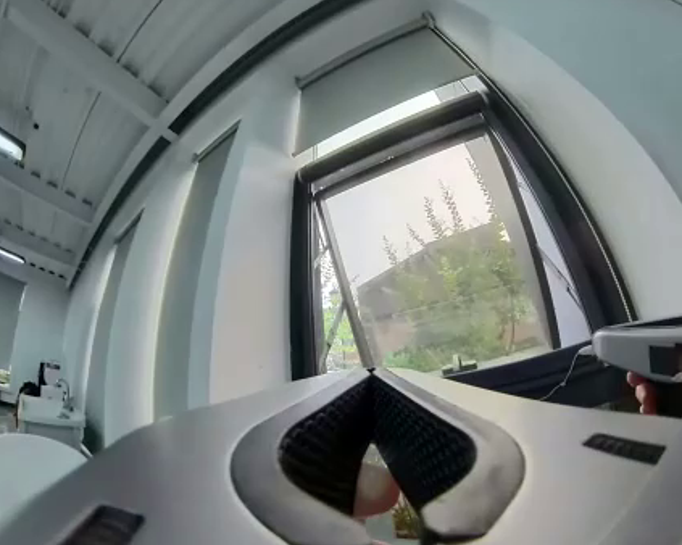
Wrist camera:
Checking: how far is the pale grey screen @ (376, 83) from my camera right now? The camera sees the pale grey screen @ (376, 83) at a depth of 78.4 cm.
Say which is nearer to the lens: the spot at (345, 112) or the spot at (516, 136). Between the spot at (345, 112) and the spot at (516, 136), the one that comes first in depth is the spot at (516, 136).
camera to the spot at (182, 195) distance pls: The distance from the camera to the spot at (182, 195) comes out to 134.0 cm.
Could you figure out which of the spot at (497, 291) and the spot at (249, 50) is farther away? In this photo, of the spot at (497, 291) and the spot at (249, 50), the more distant one is the spot at (249, 50).
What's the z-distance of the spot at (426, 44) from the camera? The spot at (426, 44) is at a depth of 72.4 cm.
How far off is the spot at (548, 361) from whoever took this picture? In camera coordinates, the spot at (548, 361) has a depth of 35.8 cm.
